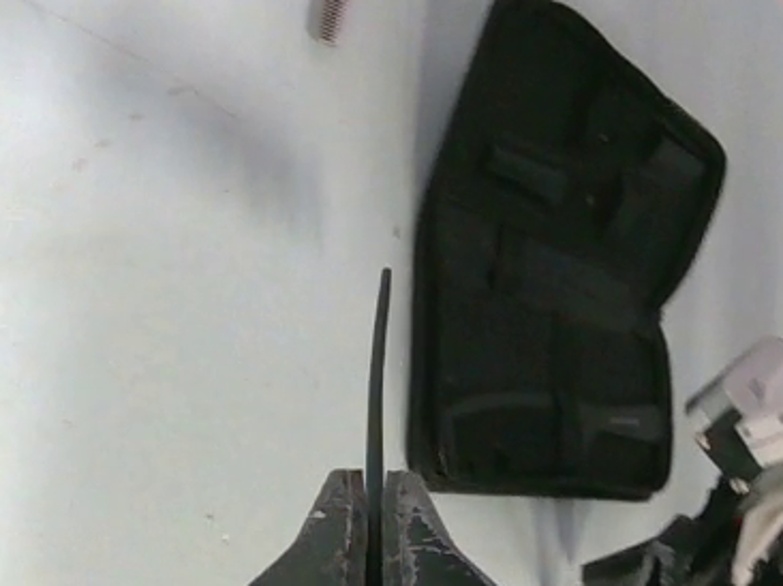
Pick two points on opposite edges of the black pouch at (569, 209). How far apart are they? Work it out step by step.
Actual size ≈ 20.6 cm
Opposite edges: (517, 495), (601, 36)
Size in the image = √((601 − 517)² + (495 − 36)²) = 467 px
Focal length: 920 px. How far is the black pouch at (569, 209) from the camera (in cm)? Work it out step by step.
Depth = focal length × actual size ÷ size in the image = 920 × 20.6 ÷ 467 = 40.6 cm
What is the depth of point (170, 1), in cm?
29.1
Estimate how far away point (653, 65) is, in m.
0.568
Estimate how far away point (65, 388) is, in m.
0.258
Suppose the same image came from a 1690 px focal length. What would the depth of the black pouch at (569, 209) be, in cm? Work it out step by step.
Depth = focal length × actual size ÷ size in the image = 1690 × 20.6 ÷ 467 = 74.5 cm
